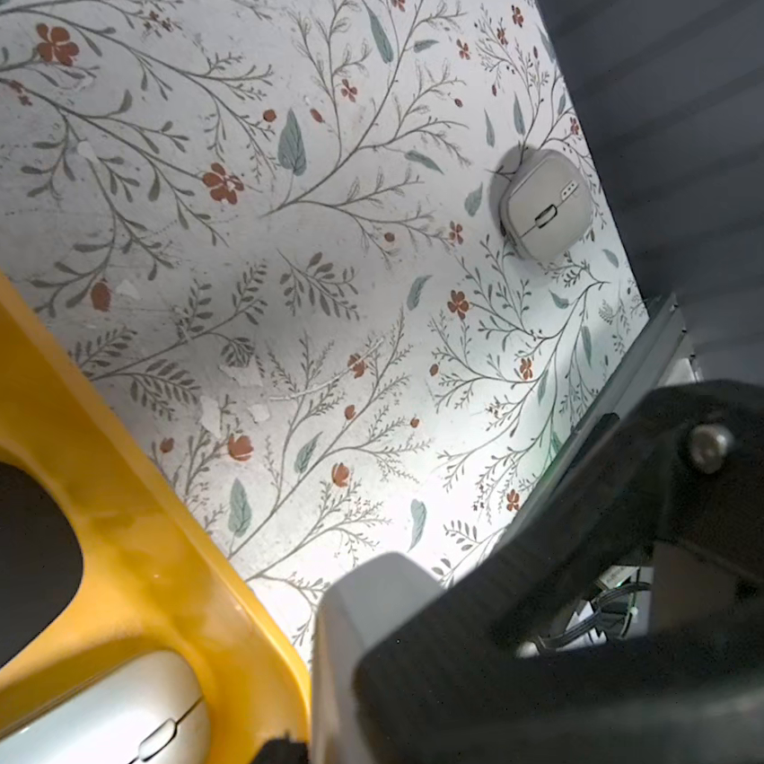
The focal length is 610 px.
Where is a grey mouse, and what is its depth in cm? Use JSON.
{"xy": [547, 203], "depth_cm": 42.4}
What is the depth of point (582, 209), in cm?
44.1
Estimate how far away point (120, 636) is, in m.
0.225
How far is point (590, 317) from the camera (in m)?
0.506
